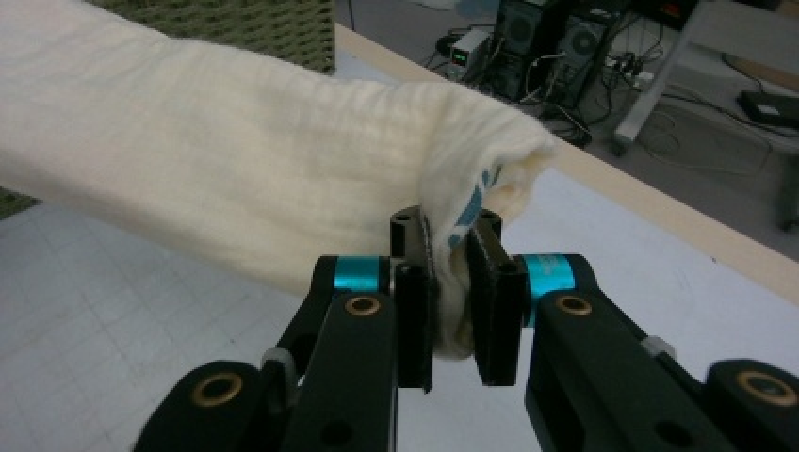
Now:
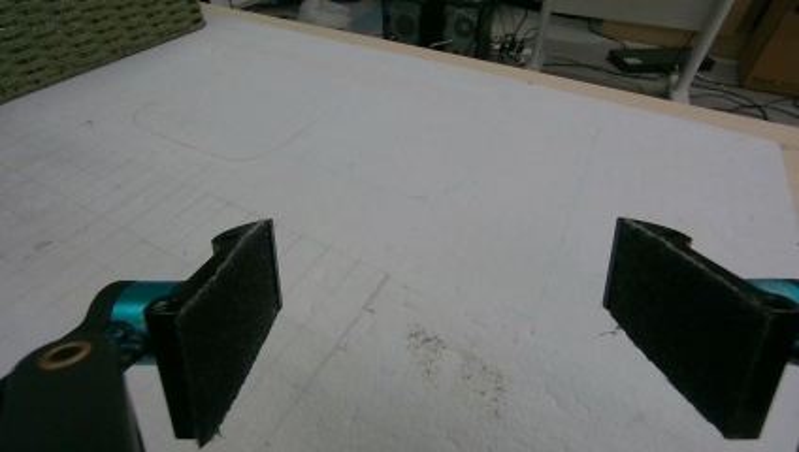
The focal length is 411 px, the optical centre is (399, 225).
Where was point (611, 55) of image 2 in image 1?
[742, 97]
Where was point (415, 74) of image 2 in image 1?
[571, 213]
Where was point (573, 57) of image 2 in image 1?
[696, 91]
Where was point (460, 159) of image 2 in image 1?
hidden
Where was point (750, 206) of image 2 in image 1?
out of view
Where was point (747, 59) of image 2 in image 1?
out of view
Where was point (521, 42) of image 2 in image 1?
[640, 61]
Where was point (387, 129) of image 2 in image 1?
hidden
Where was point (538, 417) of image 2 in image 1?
out of view
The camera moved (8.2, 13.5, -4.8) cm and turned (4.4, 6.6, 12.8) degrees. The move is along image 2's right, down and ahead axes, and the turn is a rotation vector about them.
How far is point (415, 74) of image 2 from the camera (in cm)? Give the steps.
In image 1: (571, 213)
Lens distortion: small
Corrected for the turn = (571, 213) rotated by (-4.4, -6.6, -12.8) degrees = (515, 213)
Shift in y = 213 - 74 = 139 px
Pixels from centre = 213 - 225 = -12 px
Depth = (focal length · move down - pixels from centre · move ahead) / shift = (411 · 13.5 - (-12) · (-4.8)) / 139 = (5548.5 - 57.6) / 139 = 5490.9 / 139 = 39.5 cm
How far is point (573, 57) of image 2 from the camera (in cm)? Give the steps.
In image 1: (696, 91)
Lens distortion: small
Corrected for the turn = (696, 91) rotated by (-4.4, -6.6, -12.8) degrees = (594, 81)
Shift in y = 81 - 57 = 24 px
Pixels from centre = 81 - 225 = -144 px
Depth = (focal length · move down - pixels from centre · move ahead) / shift = (411 · 13.5 - (-144) · (-4.8)) / 24 = (5548.5 - 691.2) / 24 = 4857.3 / 24 = 202.4 cm
